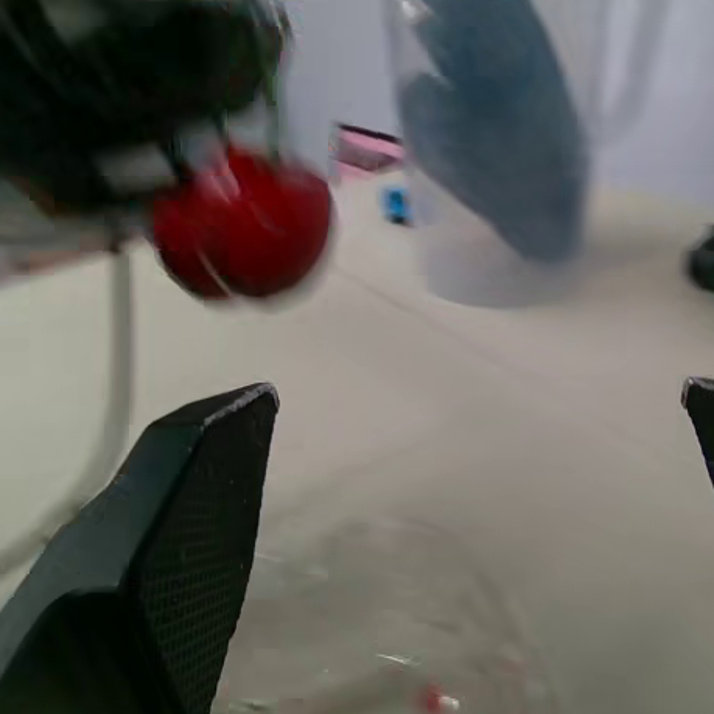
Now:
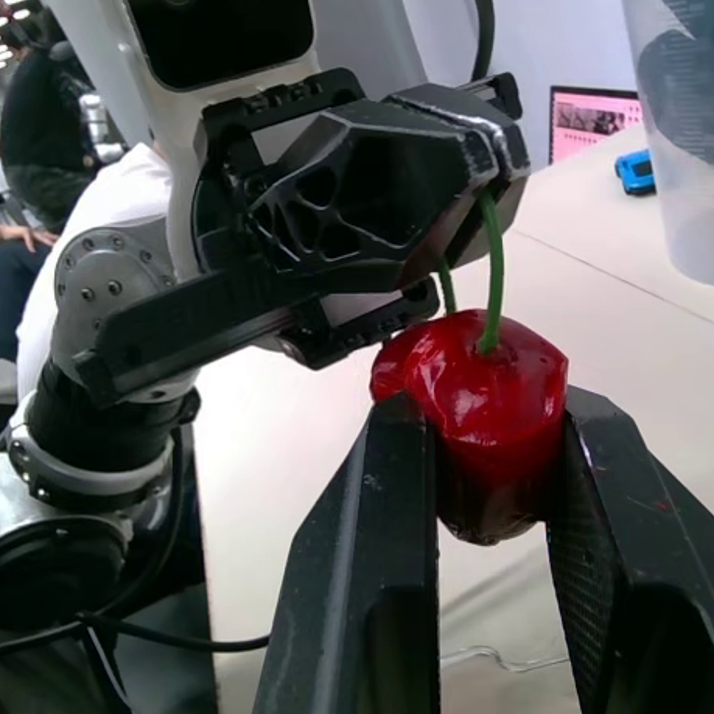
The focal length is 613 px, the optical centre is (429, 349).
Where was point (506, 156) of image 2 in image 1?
moved
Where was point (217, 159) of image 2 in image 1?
moved
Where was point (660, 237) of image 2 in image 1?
[412, 259]
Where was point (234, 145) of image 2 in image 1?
moved
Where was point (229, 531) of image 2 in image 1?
out of view
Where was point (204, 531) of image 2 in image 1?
out of view
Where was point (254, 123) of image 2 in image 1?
moved
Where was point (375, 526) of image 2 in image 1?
on the gripper
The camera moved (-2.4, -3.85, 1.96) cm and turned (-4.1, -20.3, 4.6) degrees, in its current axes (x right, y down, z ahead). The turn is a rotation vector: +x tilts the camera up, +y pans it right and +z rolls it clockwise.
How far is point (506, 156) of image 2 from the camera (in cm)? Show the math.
Match in image 1: it moved, so can't triangulate
Depth by eye ≈ 7.8 cm
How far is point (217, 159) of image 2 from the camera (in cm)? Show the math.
Match in image 1: it moved, so can't triangulate
Depth by eye ≈ 12.7 cm
